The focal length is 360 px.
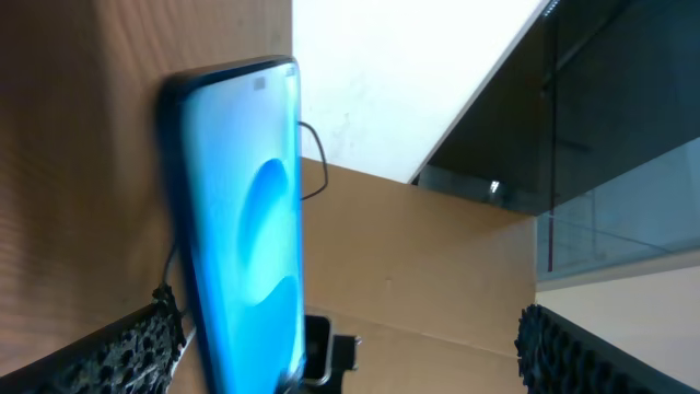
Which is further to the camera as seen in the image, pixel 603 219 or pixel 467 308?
pixel 603 219

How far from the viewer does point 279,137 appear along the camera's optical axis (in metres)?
0.118

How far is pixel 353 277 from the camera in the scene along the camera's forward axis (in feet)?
3.159

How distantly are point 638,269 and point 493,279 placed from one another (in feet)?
3.779

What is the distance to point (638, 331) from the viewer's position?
165.6 centimetres

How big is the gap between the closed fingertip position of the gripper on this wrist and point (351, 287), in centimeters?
88.4

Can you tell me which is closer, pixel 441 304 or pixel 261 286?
pixel 261 286

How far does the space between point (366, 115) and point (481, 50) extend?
29.1cm

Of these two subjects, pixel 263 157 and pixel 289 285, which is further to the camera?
pixel 289 285

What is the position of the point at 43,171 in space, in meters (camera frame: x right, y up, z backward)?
(-0.166, 0.014, -0.189)

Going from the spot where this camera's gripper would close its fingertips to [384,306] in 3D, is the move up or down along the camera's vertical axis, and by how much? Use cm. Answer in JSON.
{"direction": "down", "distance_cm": 25.7}

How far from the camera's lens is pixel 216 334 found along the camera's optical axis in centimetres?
9.3

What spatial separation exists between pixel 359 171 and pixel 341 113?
0.943 feet

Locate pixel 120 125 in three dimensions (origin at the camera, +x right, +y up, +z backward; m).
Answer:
(-0.159, 0.049, -0.241)

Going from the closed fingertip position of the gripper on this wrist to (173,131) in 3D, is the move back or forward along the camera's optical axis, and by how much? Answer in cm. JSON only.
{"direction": "back", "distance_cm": 2.5}

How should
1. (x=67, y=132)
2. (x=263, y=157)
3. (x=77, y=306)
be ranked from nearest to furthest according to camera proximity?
(x=263, y=157) → (x=67, y=132) → (x=77, y=306)

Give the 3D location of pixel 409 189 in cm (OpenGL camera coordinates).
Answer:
(17.0, 2.2, -106.9)

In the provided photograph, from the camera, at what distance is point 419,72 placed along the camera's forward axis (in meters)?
0.661

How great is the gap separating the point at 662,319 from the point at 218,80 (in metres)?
2.090

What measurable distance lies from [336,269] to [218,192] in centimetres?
90.2

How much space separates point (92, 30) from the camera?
19.4 centimetres

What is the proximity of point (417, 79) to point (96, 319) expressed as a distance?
60.7 cm

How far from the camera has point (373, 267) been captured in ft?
3.209

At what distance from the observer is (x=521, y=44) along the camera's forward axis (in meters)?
0.578

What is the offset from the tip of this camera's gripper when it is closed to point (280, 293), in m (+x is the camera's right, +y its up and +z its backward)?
(-0.027, -0.003, -0.040)

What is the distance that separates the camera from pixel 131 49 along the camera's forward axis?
229 millimetres

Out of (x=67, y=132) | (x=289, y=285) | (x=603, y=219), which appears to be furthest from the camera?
(x=603, y=219)
